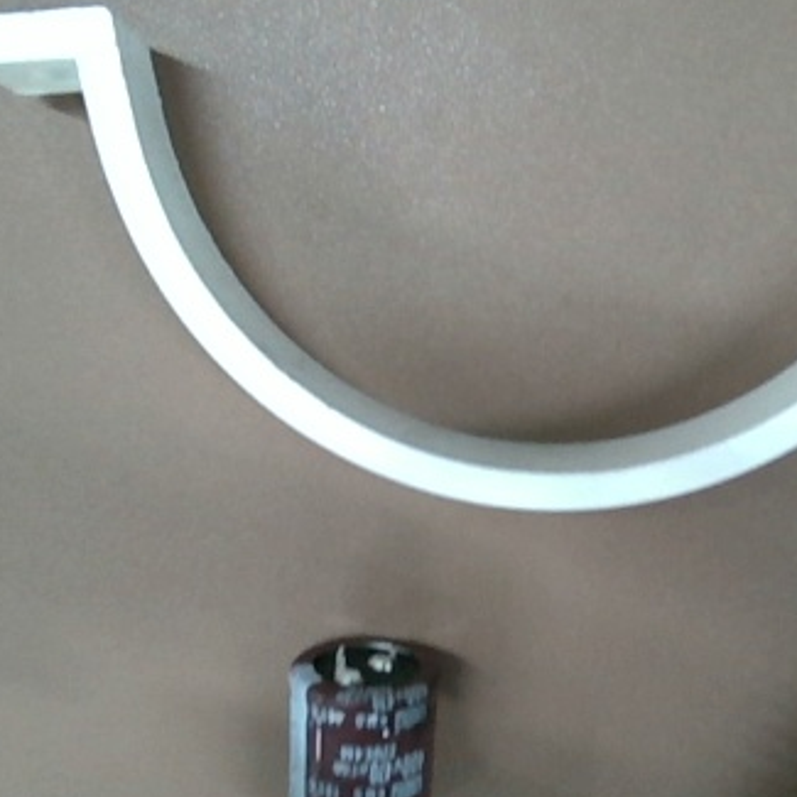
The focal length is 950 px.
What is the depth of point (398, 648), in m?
0.20
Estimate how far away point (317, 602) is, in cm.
20.5
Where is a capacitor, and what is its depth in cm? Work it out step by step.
Position in the image: (364, 687)
Endpoints: (290, 768), (430, 768)
Size in the image = 430 - 290 = 140 px
Actual size ~ 2.8 cm
Depth = focal length * actual size / size in the image = 950 * 2.8 / 140 = 19.0 cm
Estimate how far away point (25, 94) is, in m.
0.17
